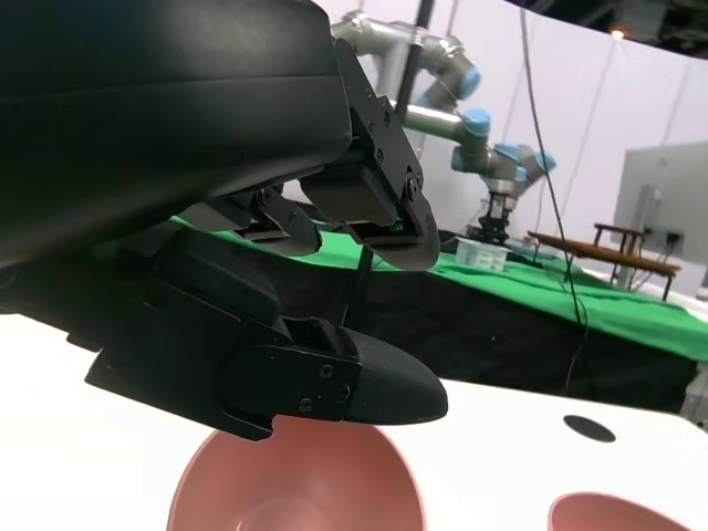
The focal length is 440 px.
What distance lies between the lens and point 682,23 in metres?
4.30

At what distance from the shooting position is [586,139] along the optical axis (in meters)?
2.09

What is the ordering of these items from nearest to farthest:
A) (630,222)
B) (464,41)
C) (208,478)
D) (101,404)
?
1. (208,478)
2. (101,404)
3. (630,222)
4. (464,41)

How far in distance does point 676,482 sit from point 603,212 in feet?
6.51

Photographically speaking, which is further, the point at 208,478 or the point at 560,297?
the point at 560,297

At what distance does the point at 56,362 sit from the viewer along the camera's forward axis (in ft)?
1.43

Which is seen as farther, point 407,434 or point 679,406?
point 679,406

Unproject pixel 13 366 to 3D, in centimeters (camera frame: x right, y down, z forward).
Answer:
(-33.0, 9.6, 41.3)

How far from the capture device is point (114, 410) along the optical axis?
0.38 m

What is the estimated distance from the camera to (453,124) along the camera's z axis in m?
1.26

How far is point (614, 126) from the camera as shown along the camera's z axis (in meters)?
2.09

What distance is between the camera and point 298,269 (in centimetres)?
83.5

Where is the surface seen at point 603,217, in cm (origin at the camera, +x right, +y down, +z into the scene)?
(120.6, -24.0, 215.9)

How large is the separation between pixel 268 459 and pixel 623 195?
1.77 m

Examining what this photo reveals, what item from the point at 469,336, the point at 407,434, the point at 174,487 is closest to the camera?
the point at 174,487

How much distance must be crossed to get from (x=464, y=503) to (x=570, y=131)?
2122 mm

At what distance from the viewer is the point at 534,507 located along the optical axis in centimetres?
36.1

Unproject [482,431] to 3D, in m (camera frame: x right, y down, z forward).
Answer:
(0.132, 0.179, 0.471)

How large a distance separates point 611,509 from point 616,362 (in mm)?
686

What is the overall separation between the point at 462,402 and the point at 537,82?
6.337 ft

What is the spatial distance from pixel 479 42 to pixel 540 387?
166.7 cm

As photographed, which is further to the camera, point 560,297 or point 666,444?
point 560,297

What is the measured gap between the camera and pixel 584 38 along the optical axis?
2003mm
